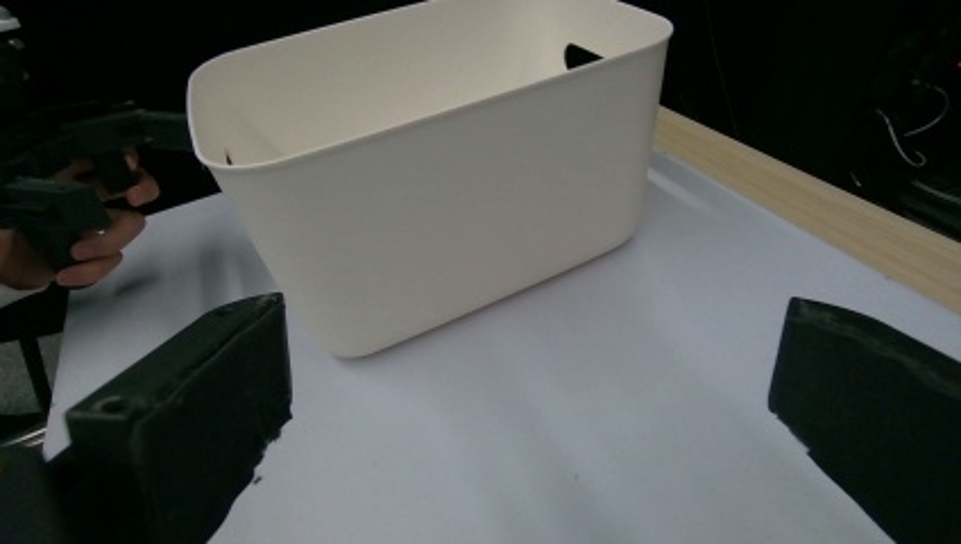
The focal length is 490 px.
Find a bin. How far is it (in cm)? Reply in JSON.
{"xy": [422, 137], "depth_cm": 22.5}
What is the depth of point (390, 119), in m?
0.399
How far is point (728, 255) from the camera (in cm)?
33.9
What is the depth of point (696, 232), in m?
0.359
